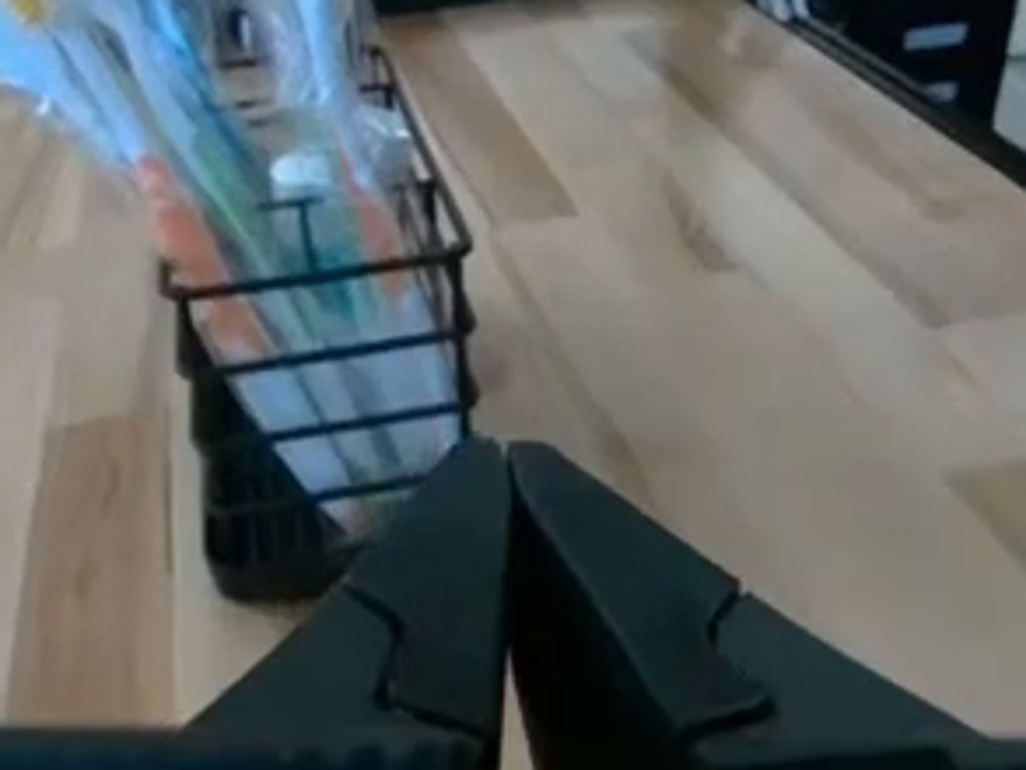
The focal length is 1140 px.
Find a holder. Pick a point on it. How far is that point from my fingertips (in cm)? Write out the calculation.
Where the fingertips would meet: pixel (500, 512), depth ≈ 11.0 cm
Holder: pixel (274, 547), depth ≈ 31.1 cm
Ahead = object depth − fingertip depth = 31.1 − 11.0 = 20.1 cm
Right of the fingertips ≈ -4.3 cm
Down from the fingertips ≈ 4.5 cm
Total distance = √(ahead² + right² + down²) = √(20.1² + (-4.3)² + 4.5²) = 21.0 cm
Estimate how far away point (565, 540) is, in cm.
8.3
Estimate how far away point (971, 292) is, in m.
0.414
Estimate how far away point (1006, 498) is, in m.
0.325
